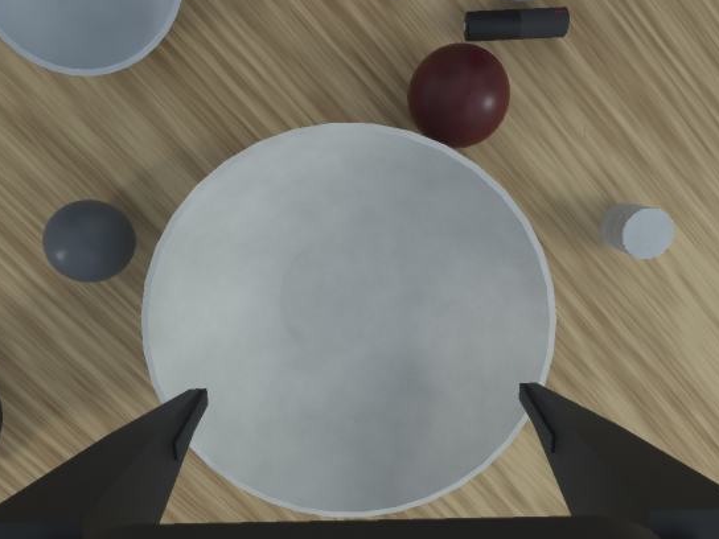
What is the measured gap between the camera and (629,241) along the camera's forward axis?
0.894 ft

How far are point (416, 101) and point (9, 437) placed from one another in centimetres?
30.6

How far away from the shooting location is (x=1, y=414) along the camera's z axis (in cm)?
32.0

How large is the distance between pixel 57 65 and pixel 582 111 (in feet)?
0.86

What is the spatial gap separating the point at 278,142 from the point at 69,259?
0.388 ft

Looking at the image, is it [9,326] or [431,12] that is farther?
[9,326]

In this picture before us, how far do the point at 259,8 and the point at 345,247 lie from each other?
13.2 cm

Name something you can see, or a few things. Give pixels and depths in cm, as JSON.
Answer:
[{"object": "cylinder", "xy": [637, 230], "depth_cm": 27.1}, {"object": "battery", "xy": [516, 24], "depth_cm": 25.9}, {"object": "ball", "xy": [459, 95], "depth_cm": 23.4}, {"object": "bowl", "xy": [349, 319], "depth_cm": 30.4}]

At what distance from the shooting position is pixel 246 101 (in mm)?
281

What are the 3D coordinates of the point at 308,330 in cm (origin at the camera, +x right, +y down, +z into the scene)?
(-2.9, 3.5, 30.6)

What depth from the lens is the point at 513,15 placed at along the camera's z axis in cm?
25.9

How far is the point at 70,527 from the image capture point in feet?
0.34

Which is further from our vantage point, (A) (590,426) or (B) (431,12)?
(B) (431,12)

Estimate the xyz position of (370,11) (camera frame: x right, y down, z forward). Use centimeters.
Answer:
(0.6, -13.3, 27.1)

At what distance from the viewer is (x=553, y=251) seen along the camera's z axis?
30.0cm

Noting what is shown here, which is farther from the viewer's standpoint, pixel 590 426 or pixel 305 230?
pixel 305 230

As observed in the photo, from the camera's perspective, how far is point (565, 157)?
0.29m

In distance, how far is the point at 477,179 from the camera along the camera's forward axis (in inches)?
9.31
